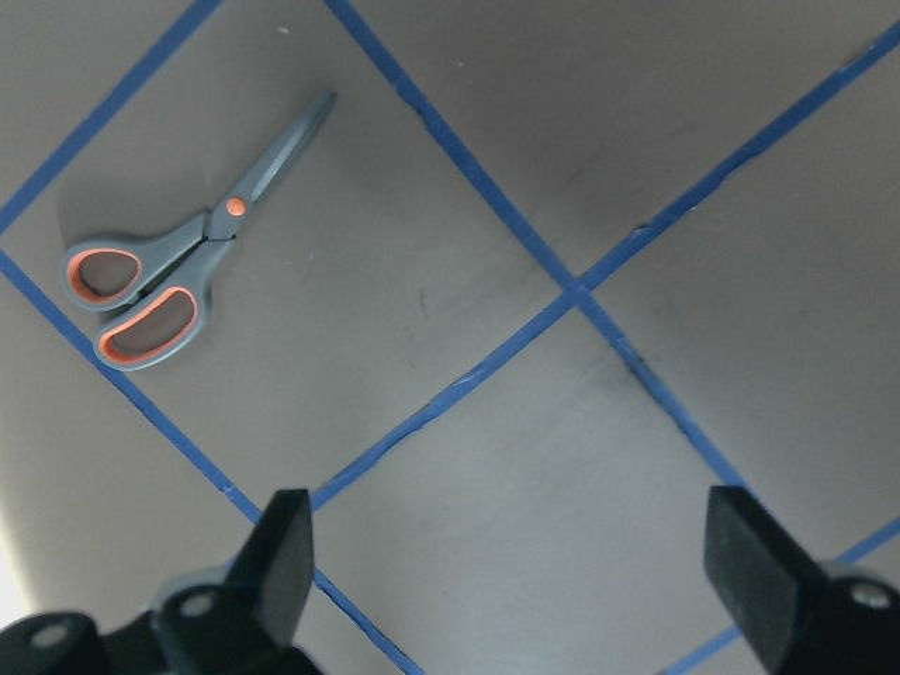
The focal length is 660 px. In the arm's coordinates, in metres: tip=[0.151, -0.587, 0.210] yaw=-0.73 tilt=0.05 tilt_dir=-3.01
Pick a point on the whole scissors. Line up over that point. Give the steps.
Whole scissors: pixel (173, 266)
Where the gripper would land: (503, 309)
Gap right in the picture: about -0.183 m
Gap up in the picture: about 0.028 m
Picture right, in the arm's axes = (cos(yaw), sin(yaw)) = (cos(-0.73), sin(-0.73)) = (0.745, -0.667)
Picture up, in the arm's axes = (-sin(yaw), cos(yaw)) = (0.667, 0.745)
Move = gap right * picture right + gap up * picture up = -0.183 * (0.745, -0.667) + 0.028 * (0.667, 0.745) = (-0.118, 0.143) m
New position = tip + move = (0.151, -0.587) + (-0.118, 0.143) = (0.033, -0.444) m
Length of the move = sqrt((-0.118)^2 + 0.143^2) = 0.185 m
Lined up already (within 0.02 m)? 0.185 >= 0.02, so no
